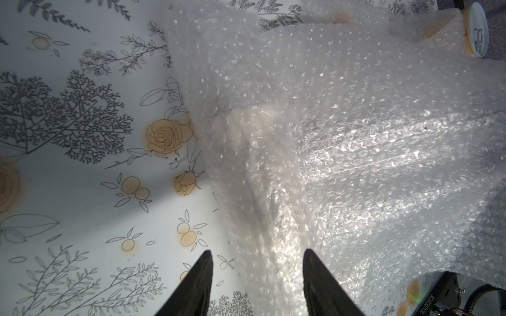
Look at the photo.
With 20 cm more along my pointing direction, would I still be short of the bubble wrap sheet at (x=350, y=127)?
Nope
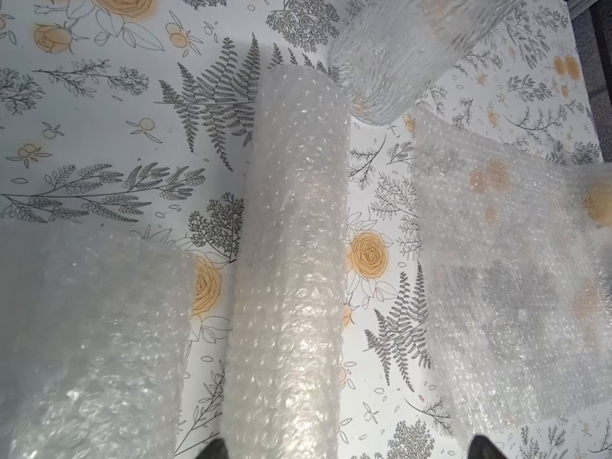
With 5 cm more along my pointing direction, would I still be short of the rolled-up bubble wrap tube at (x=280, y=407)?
Yep
